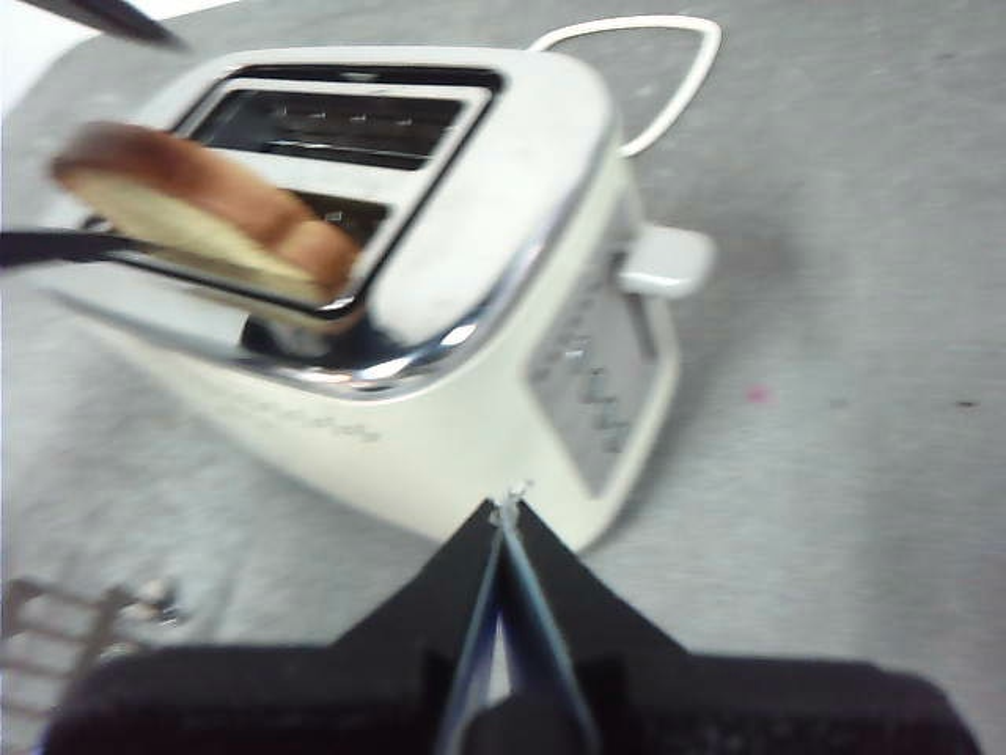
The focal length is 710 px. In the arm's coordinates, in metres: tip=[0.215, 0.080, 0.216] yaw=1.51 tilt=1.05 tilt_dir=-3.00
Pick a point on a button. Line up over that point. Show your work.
Button: pixel (670, 260)
Spot straight below the gripper: (674, 731)
Error right in the image ≈ 0.034 m
Error up in the image ≈ 0.127 m
Image right, in the arm's axes = (cos(yaw), sin(yaw)) = (cos(1.51), sin(1.51)) = (0.061, 0.998)
Image up, in the arm's axes = (-sin(yaw), cos(yaw)) = (-0.998, 0.061)
Move = error right · image right + error up · image up = 0.034 · (0.061, 0.998) + 0.127 · (-0.998, 0.061) = (-0.125, 0.042) m
New position = tip + move = (0.215, 0.080) + (-0.125, 0.042) = (0.090, 0.122) m
Length of the move = √((-0.125)² + 0.042²) = 0.132 m
Lined up to begin with (within 0.02 m)? 0.132 ≥ 0.02, so no
